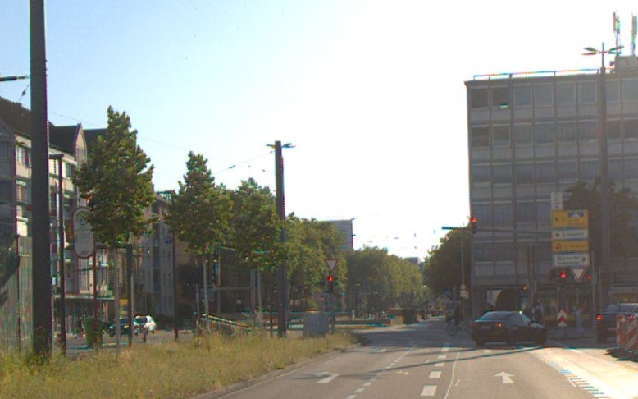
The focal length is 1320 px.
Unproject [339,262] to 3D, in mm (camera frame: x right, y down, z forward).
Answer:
(1087, 3057, 67716)

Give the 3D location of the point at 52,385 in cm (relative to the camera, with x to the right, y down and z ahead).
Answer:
(-432, 288, 2154)

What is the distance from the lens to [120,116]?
29243 mm

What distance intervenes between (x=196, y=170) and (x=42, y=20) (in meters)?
13.7

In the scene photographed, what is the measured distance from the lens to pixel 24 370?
22973 mm

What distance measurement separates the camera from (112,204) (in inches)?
1135

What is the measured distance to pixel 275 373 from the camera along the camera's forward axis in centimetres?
3048

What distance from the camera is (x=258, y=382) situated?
90.9ft

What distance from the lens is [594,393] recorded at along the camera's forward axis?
24.0 meters

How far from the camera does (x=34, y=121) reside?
2514 centimetres

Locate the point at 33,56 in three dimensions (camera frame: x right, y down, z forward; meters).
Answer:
(-5.35, -2.54, 25.28)

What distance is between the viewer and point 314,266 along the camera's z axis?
68539 millimetres

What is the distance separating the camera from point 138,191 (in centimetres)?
2848
